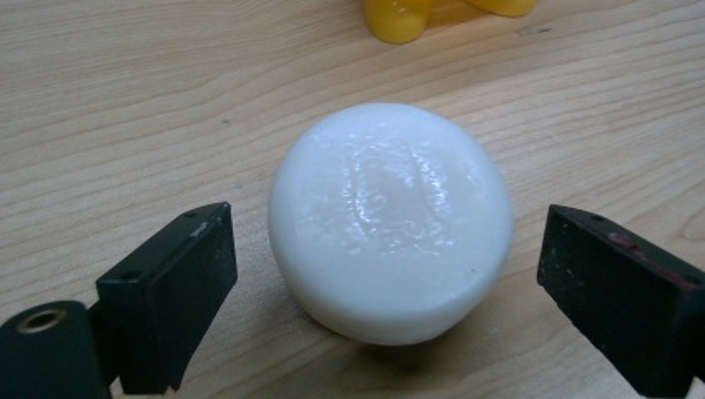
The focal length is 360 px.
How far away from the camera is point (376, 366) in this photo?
0.349ft

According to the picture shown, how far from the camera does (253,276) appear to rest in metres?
0.118

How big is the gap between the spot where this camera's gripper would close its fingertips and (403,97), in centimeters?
6.5

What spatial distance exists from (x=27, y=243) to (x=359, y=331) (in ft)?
0.385

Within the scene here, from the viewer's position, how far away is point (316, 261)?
8.6cm

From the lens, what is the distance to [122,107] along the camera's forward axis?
5.76 inches

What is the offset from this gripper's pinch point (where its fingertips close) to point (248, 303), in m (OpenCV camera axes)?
(-0.042, 0.025, 0.000)

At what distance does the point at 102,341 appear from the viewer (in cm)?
5.7

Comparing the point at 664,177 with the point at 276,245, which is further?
the point at 664,177

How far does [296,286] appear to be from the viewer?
89 mm

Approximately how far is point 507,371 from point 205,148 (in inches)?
5.08

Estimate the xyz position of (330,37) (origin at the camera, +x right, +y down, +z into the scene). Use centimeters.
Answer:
(-1.1, -7.6, 16.7)

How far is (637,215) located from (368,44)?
0.129m

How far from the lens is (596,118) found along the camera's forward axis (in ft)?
0.492

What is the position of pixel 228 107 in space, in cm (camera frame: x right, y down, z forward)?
(-5.1, -3.8, 14.8)

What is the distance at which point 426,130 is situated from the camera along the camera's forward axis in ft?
0.327

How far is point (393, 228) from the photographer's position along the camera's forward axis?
0.287 ft

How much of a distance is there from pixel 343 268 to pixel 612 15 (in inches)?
7.68

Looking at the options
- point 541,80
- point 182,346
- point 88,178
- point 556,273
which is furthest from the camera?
point 541,80

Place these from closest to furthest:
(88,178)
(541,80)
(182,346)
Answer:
1. (182,346)
2. (88,178)
3. (541,80)

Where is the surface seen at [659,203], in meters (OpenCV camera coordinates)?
(0.114, 0.001, 0.133)

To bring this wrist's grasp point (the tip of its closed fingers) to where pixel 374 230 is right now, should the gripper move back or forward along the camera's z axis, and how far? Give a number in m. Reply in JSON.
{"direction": "back", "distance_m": 0.026}

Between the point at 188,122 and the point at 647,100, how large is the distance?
0.637 ft

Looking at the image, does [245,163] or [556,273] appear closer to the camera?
[556,273]

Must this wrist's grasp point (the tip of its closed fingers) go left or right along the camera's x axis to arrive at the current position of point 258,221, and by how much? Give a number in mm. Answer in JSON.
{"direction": "left", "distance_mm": 42}

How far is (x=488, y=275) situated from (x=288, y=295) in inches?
2.43

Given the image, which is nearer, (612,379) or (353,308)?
(353,308)
